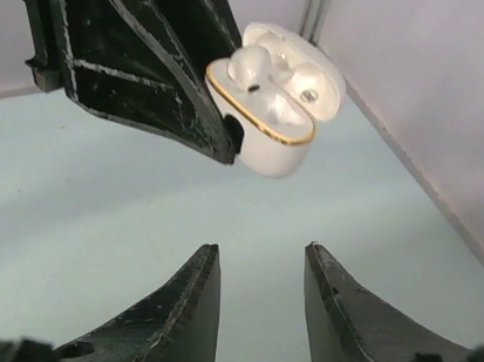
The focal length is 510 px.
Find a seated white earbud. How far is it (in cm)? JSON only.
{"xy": [275, 83], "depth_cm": 19.7}
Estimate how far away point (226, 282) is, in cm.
59.0
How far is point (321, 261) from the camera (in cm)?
12.6
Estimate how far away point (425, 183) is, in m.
0.761
